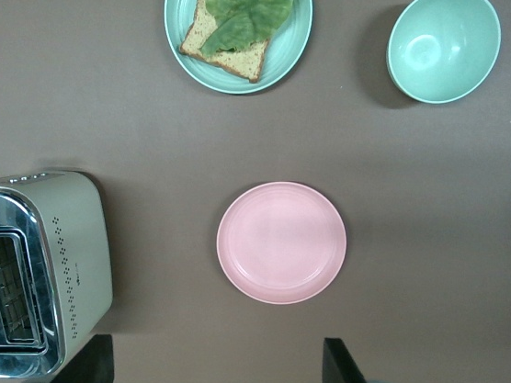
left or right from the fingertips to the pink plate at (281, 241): Right
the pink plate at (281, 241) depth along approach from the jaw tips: 41cm
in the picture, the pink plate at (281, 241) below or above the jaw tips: Above
